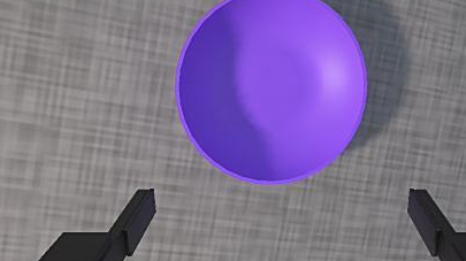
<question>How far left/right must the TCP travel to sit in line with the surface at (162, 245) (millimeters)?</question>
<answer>Left by 98 millimeters</answer>
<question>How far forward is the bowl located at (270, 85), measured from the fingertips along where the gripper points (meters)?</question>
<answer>0.197 meters</answer>
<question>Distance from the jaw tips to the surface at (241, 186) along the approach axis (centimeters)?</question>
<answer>17.9 centimeters</answer>
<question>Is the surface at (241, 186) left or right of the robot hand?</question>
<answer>Left</answer>
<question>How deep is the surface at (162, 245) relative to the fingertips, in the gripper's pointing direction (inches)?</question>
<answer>6.1 inches</answer>
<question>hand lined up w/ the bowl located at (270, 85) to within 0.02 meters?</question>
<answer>Yes</answer>
